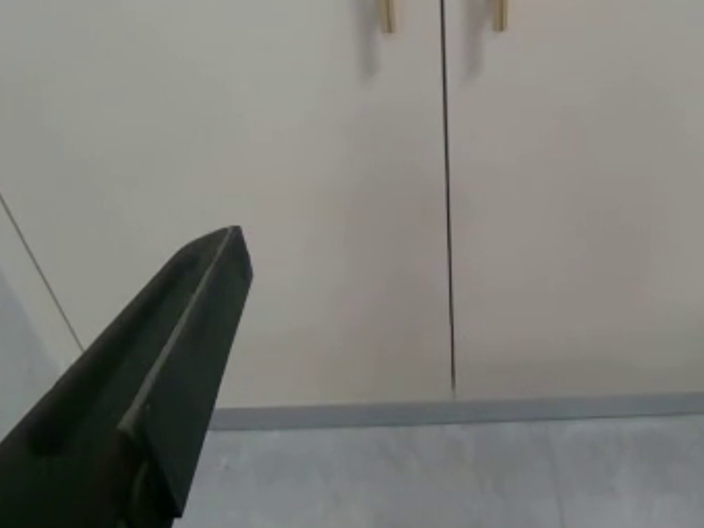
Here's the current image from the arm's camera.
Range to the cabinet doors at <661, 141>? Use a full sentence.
The cabinet doors at <661, 141> lies at roughly 55.3 centimetres from the camera.
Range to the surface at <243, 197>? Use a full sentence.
The surface at <243, 197> lies at roughly 63.3 centimetres from the camera.
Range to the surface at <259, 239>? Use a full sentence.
The surface at <259, 239> lies at roughly 66.3 centimetres from the camera.
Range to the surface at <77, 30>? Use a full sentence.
The surface at <77, 30> lies at roughly 54.8 centimetres from the camera.
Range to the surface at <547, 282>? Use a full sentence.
The surface at <547, 282> lies at roughly 66.7 centimetres from the camera.
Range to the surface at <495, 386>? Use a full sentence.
The surface at <495, 386> lies at roughly 77.7 centimetres from the camera.
